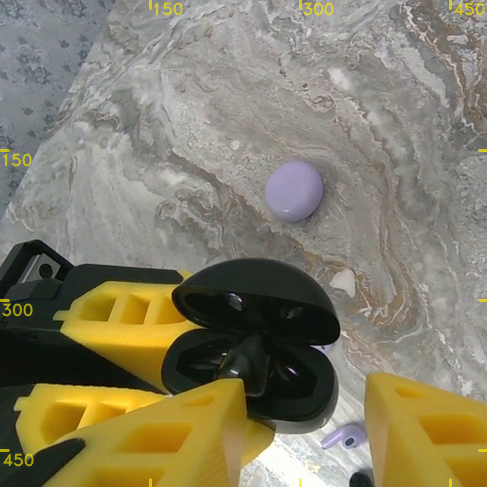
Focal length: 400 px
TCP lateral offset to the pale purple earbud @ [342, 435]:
right 1.1 inches
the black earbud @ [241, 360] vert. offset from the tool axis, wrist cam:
up 0.1 inches
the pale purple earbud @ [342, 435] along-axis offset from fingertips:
4.4 inches
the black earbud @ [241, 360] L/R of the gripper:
left
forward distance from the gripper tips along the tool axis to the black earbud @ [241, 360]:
0.3 inches
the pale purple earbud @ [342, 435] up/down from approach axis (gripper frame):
down 6.0 inches
